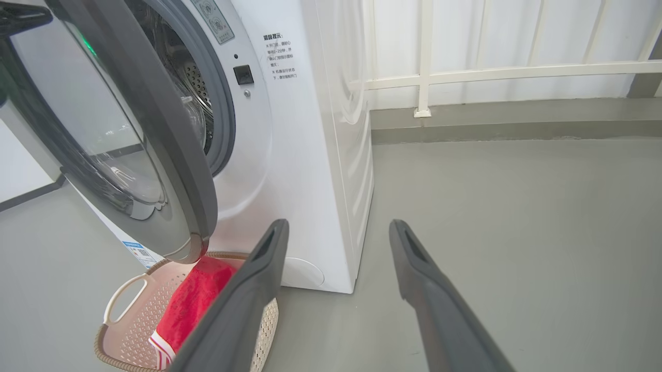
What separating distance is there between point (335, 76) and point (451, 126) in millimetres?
762

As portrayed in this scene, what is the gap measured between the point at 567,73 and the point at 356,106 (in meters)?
0.889

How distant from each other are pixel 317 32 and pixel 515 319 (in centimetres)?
54.1

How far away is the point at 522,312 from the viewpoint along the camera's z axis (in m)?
0.431

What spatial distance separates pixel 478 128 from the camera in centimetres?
93.1

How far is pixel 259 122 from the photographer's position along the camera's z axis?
1.109 feet

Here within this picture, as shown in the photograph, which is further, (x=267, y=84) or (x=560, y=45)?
(x=560, y=45)

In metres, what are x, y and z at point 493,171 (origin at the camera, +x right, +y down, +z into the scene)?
(0.516, -0.044, 0.792)

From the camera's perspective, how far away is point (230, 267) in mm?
456

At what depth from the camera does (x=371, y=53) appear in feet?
3.138

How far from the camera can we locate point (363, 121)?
0.547 m

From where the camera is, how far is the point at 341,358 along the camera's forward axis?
1.385 feet

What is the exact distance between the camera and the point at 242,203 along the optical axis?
1.404ft

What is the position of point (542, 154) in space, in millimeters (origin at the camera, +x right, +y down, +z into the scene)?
(709, -103, 822)

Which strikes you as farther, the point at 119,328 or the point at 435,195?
the point at 435,195

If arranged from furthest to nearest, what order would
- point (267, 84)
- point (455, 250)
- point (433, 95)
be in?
point (433, 95) → point (455, 250) → point (267, 84)

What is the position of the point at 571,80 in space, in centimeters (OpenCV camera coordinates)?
(91.9, -39.8, 91.8)

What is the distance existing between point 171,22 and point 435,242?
624mm

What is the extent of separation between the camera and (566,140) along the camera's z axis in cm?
86.9

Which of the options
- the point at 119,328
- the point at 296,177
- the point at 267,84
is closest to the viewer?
the point at 267,84

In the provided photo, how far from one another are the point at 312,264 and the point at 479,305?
0.315m

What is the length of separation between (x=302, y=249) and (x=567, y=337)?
1.484ft

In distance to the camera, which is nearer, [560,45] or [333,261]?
[333,261]
